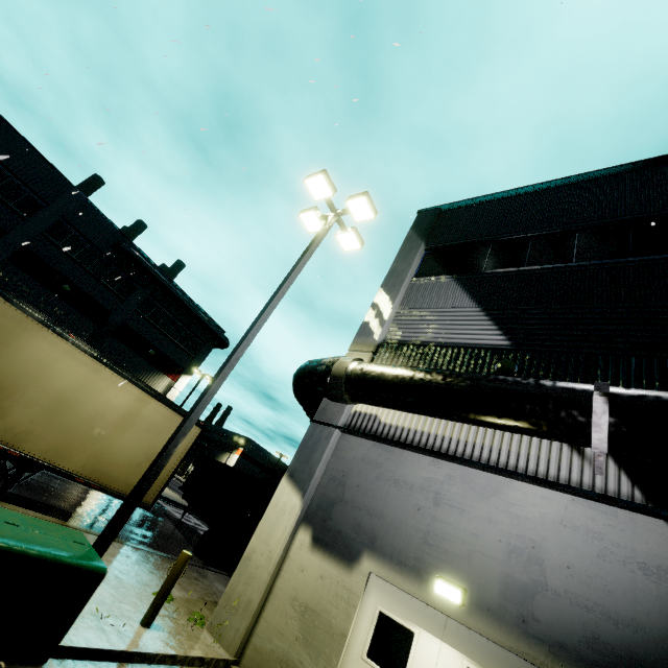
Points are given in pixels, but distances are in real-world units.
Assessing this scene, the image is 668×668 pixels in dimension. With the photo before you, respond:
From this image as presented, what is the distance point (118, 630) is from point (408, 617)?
4758 millimetres

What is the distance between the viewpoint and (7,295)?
7.48 m

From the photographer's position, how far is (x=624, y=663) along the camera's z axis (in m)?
4.35

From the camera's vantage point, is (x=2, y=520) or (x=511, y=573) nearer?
(x=2, y=520)

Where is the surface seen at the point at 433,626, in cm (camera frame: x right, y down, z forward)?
(166, 487, 555)

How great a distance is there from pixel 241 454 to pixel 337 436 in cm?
5714

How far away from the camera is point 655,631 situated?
4391 millimetres

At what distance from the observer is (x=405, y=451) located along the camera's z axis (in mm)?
7707

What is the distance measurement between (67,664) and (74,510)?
856cm

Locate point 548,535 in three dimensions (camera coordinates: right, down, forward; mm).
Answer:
(3555, 3347, 5535)

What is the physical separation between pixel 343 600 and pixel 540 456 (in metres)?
4.62

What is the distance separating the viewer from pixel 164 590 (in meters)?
6.09

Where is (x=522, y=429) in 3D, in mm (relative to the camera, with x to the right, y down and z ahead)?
(3228, 1636, 5723)

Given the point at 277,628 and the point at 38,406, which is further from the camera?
the point at 38,406

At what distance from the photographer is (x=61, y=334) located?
8219mm

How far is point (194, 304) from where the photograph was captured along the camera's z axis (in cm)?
3291

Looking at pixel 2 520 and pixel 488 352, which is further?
pixel 488 352

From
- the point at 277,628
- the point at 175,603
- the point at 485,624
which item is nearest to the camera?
the point at 485,624

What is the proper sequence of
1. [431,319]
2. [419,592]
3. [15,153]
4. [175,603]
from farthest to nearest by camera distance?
[15,153] → [431,319] → [175,603] → [419,592]

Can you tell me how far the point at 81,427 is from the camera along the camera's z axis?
28.2ft

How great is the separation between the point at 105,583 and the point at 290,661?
3900 mm

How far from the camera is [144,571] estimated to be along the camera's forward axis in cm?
831

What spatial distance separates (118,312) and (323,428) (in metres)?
25.9
